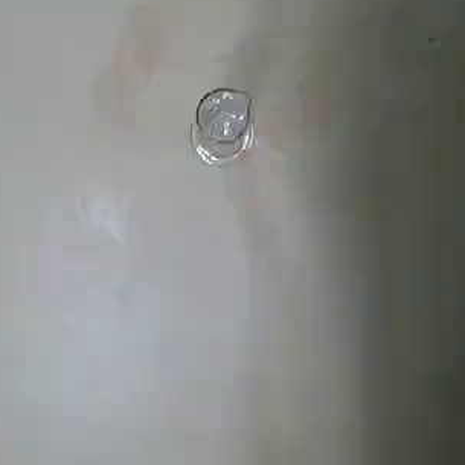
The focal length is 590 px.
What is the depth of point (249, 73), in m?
0.55
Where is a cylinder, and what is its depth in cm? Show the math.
Position in the image: (221, 128)
Edges: (222, 89), (222, 163)
Size in pixels = 163 - 89 = 74 px
True size: about 6.9 cm
Distance from the camera = focal length * true size / size in pixels = 590 * 6.9 / 74 = 55.0 cm
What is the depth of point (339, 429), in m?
0.62
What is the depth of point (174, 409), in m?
0.64
